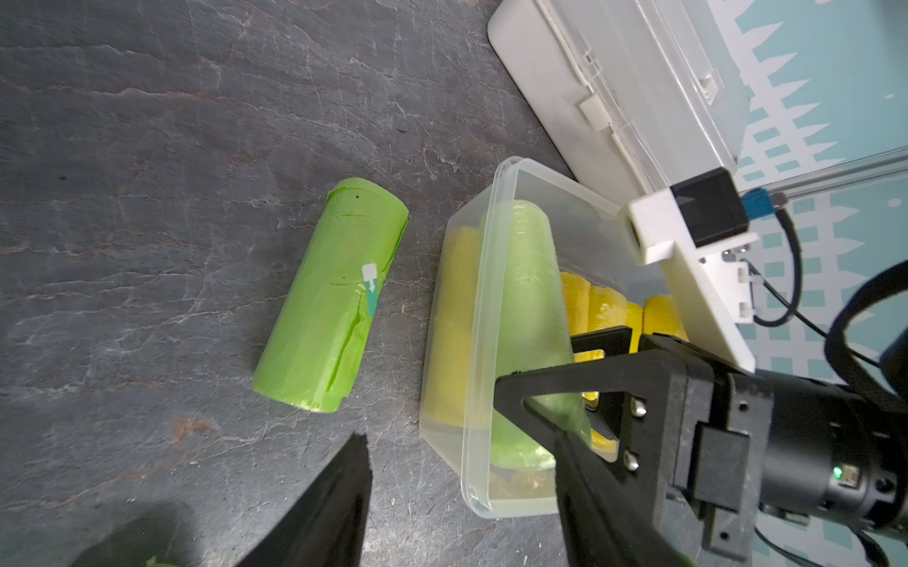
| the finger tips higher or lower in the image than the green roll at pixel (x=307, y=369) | lower |
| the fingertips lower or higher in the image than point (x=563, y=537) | higher |
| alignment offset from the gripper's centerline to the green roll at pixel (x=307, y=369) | left 3 in, then down 1 in |
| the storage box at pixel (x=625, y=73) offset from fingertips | right 6 in, then up 4 in, then forward 10 in |
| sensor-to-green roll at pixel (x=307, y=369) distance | 6 in |
